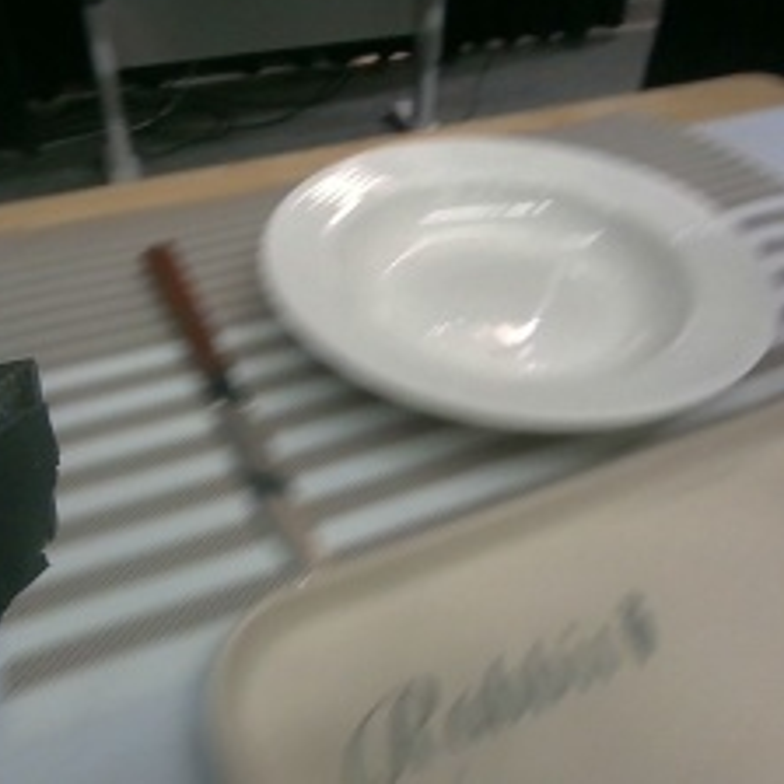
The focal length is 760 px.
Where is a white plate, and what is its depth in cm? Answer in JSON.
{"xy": [505, 278], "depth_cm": 35.6}
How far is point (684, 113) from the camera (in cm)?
57.5
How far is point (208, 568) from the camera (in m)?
0.242
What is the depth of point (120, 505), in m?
0.261
